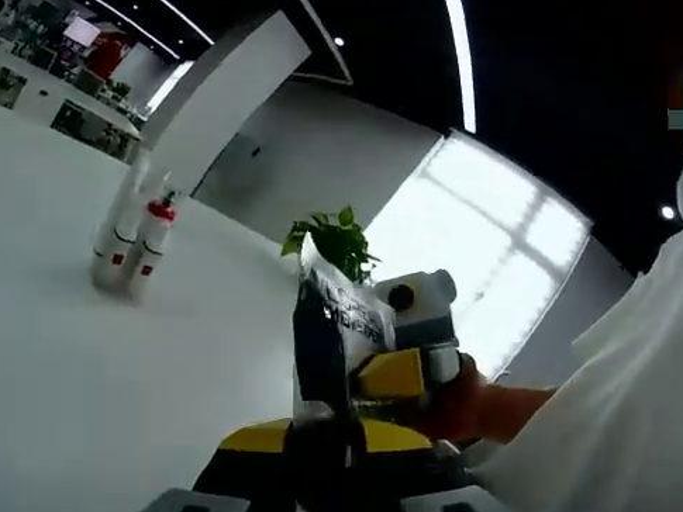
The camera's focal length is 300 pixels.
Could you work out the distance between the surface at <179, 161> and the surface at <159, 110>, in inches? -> Around 24.6 in
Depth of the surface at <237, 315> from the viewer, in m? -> Around 0.549 m
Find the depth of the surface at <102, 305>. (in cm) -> Around 27.3 cm
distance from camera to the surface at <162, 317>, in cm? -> Around 35.9 cm
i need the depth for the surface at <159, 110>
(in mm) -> Around 2305 mm
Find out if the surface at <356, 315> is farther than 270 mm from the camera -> Nope
